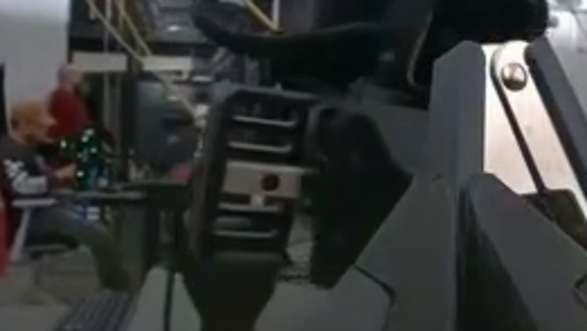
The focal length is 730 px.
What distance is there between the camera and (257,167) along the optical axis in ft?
0.763

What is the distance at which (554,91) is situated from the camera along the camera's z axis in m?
0.139

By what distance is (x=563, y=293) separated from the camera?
0.222ft

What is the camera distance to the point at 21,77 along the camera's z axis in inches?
229.08

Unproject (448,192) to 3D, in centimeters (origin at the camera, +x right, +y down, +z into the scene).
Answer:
(2.1, 0.4, 9.6)

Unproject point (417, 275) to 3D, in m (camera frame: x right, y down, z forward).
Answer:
(0.012, 0.011, 0.072)

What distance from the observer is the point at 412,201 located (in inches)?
3.65

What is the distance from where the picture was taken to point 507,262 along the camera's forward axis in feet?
0.249

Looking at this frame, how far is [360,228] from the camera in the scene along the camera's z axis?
0.223 meters

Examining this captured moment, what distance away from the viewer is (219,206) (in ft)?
0.758

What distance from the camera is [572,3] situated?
5540mm
